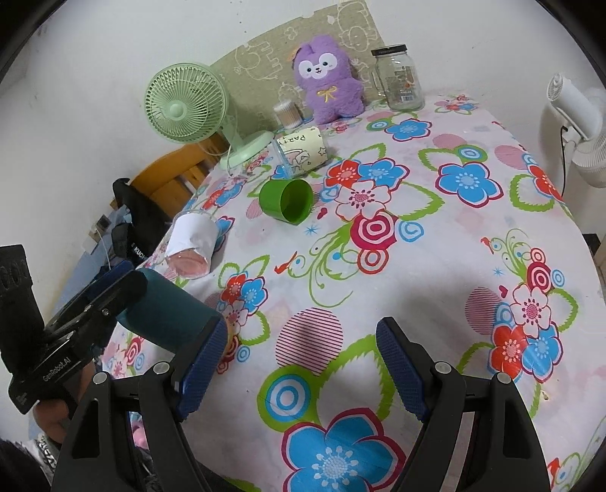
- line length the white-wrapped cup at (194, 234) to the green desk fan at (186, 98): 13.6 inches
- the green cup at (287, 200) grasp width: 2.6 inches
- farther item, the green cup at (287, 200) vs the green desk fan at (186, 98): the green desk fan
